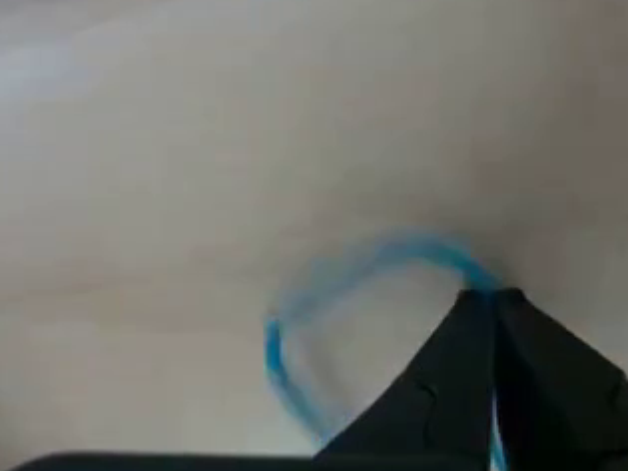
Prompt: please estimate depth for pixel [8, 460]
[cm] Digits only.
Response: 16.9

Prompt: i need the depth for pixel [276, 114]
[cm] Digits only.
Response: 10.7

Prompt: Next, the distance between pixel [52, 366] and pixel [276, 114]. [cm] Digits only.
Response: 8.1

